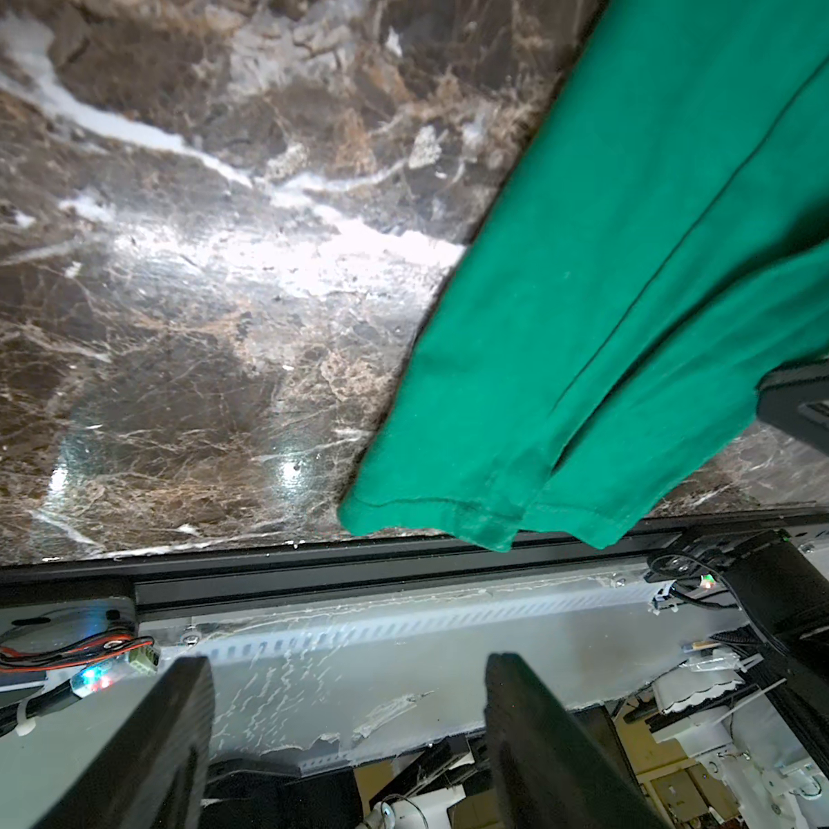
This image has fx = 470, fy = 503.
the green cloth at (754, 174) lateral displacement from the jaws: Right by 0.14 metres
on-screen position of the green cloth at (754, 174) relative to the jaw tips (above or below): Above
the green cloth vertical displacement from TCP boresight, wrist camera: Up by 0.09 metres
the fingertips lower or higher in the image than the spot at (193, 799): Higher
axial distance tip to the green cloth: 0.11 metres
